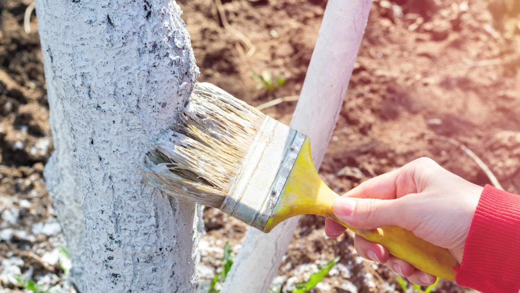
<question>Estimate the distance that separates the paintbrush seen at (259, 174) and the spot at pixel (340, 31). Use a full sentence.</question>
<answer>In the real scene, the paintbrush seen at (259, 174) and the spot at pixel (340, 31) are separated by 5.4 in, point to point.</answer>
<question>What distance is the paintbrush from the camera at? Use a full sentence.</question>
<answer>The camera depth at the paintbrush is 17.9 in.</answer>
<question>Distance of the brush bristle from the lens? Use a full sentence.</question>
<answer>In this image, the depth of the brush bristle is roughly 17.7 in.</answer>
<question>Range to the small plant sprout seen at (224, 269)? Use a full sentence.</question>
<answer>In this image, the depth of the small plant sprout seen at (224, 269) is roughly 27.2 in.</answer>
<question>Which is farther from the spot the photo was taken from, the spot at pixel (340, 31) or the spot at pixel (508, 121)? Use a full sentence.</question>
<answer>In terms of distance to the camera, between the spot at pixel (340, 31) and the spot at pixel (508, 121) the larger belongs to the spot at pixel (508, 121).</answer>
